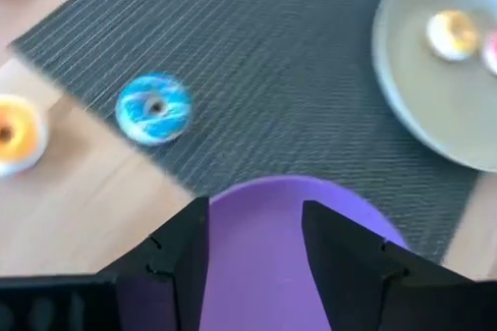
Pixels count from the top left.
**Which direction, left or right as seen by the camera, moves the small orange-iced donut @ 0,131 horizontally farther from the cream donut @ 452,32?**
left

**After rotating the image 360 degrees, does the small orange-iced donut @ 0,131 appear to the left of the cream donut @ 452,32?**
yes

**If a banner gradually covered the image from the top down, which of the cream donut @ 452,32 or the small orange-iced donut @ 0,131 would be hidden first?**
the cream donut

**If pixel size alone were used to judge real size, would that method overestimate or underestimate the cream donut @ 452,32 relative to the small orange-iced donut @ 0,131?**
underestimate

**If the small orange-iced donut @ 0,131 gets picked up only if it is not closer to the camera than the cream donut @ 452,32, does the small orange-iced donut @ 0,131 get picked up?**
no

